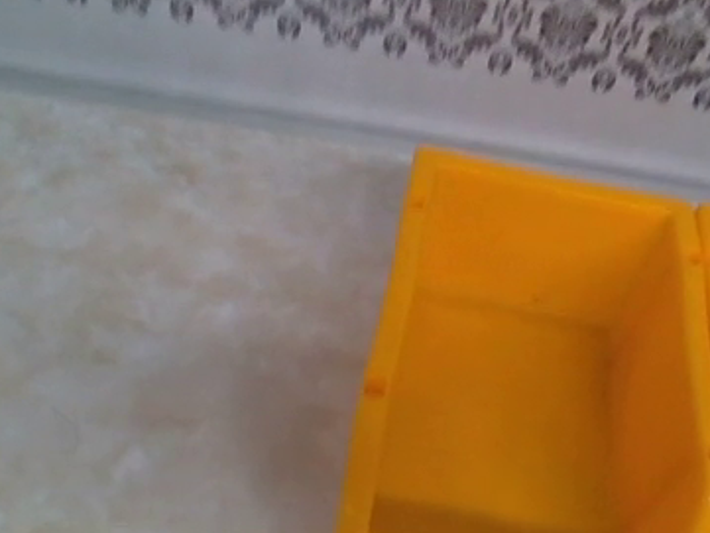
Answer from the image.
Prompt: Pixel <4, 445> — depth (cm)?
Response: approximately 31 centimetres

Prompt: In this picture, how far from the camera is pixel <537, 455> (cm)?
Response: approximately 32 centimetres

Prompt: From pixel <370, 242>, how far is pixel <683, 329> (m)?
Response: approximately 0.17 metres

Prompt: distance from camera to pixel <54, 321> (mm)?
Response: approximately 352 millimetres

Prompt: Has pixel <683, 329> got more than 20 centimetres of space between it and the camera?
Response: yes

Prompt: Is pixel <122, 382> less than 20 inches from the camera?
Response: yes

